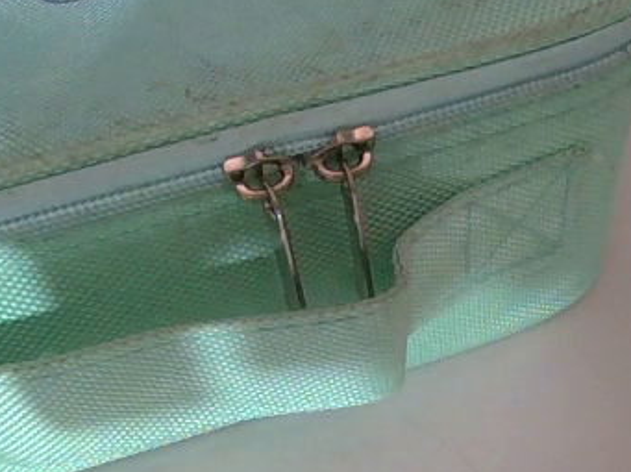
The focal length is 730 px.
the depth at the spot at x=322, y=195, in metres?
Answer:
Looks like 0.142 m.
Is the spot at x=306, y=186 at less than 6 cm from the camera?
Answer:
no
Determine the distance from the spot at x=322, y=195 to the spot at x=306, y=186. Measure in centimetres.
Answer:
About 0.4 cm, straight-line.
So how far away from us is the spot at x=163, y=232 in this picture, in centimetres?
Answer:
13.9 cm.
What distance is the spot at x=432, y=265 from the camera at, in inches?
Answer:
Depth: 6.1 in.
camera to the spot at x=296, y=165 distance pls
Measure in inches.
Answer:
The depth is 5.3 in.
